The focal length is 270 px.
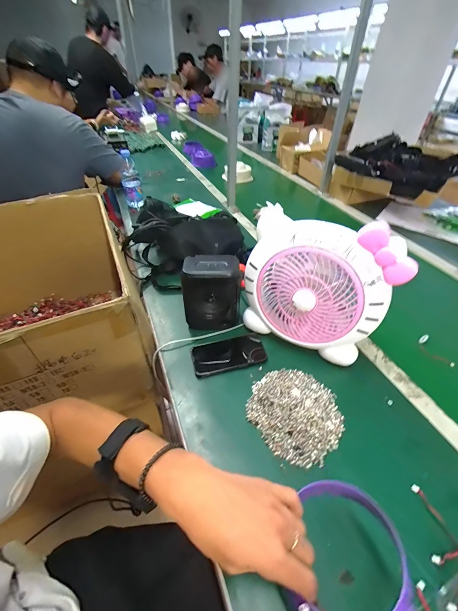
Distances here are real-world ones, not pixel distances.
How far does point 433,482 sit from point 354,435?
0.124 metres

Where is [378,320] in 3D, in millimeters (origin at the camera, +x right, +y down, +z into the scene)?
(251, 25, 458)

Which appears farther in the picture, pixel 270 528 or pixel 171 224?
pixel 171 224

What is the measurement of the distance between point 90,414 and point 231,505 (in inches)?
8.72

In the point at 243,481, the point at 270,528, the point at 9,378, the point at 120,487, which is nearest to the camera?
the point at 270,528

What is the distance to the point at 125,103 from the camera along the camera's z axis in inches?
73.15

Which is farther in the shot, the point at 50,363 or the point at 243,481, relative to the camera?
the point at 50,363

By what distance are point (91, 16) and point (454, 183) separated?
238.2 cm

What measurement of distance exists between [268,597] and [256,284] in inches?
17.09

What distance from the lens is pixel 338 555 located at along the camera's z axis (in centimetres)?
33.9

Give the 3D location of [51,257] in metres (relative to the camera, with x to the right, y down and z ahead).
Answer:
(-0.645, -0.173, 0.991)

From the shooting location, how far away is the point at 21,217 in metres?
0.778

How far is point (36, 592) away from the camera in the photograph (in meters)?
0.367

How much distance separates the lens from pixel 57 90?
2.618 feet

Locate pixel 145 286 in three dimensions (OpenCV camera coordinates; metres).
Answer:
(-0.213, -0.048, 0.699)

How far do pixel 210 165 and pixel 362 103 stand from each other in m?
1.657

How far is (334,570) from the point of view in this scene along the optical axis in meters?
0.332

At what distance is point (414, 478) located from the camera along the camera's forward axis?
413 mm

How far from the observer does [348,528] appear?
1.149 feet

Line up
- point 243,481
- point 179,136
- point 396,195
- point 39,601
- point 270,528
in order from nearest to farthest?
point 270,528 < point 243,481 < point 39,601 < point 396,195 < point 179,136

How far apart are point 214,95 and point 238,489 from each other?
268.5 centimetres

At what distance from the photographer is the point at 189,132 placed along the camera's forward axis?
2.147 m

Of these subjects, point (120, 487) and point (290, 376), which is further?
point (290, 376)
